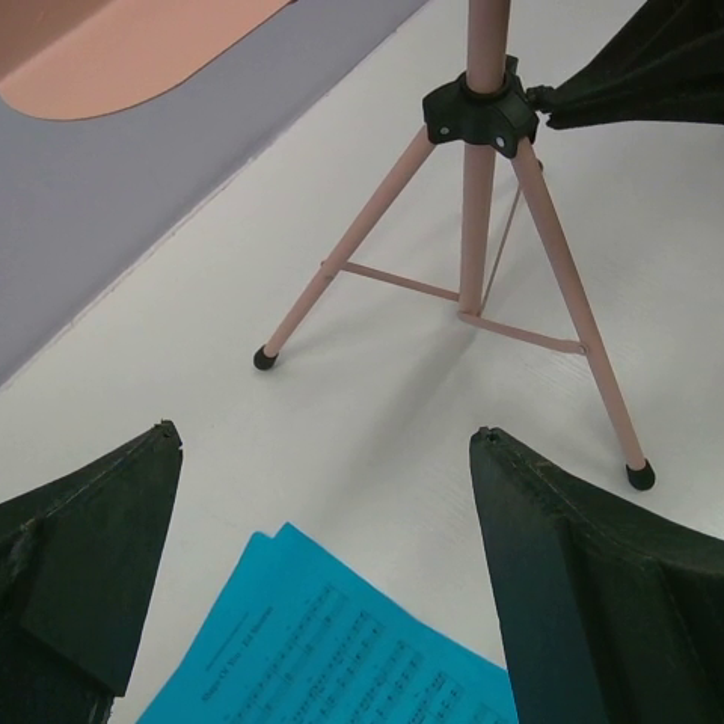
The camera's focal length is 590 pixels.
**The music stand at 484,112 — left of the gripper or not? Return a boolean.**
False

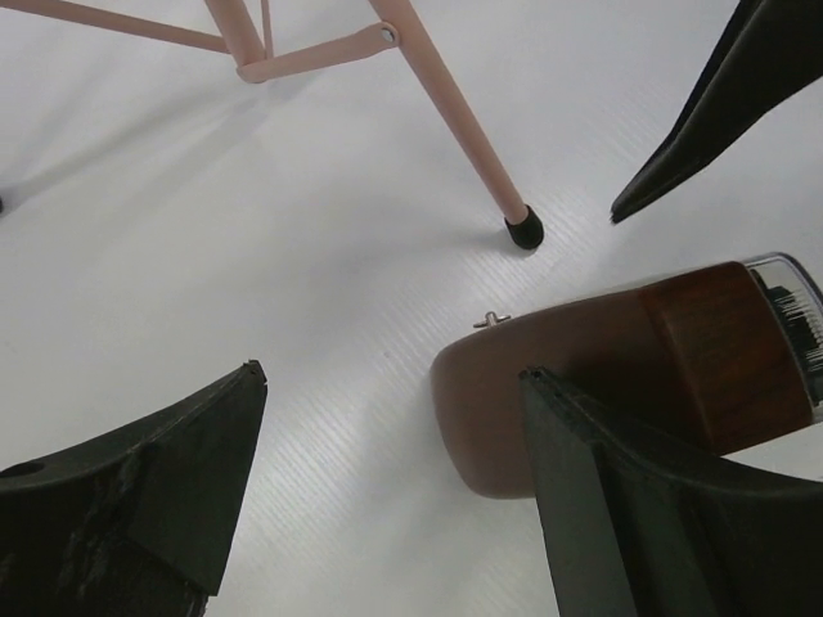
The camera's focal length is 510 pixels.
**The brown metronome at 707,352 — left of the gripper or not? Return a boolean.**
False

